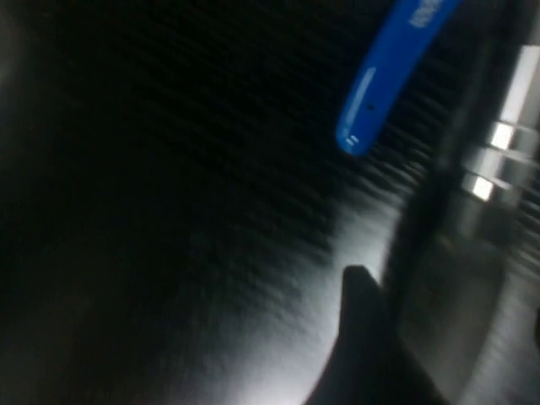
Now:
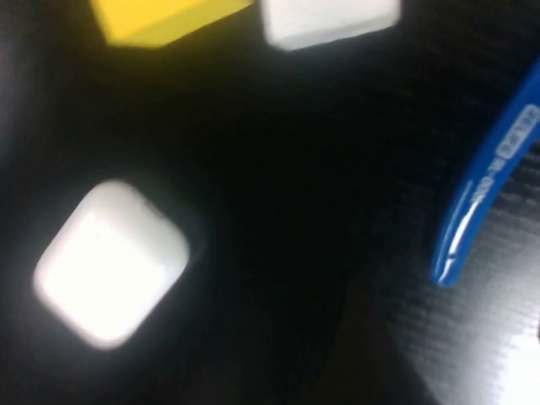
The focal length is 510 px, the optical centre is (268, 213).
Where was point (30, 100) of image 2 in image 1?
out of view
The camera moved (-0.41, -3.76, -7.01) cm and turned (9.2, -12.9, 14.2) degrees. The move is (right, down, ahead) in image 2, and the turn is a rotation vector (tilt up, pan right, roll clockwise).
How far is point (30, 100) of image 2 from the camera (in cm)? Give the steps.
Match in image 1: out of view, so can't triangulate
Depth ≈ 19.4 cm
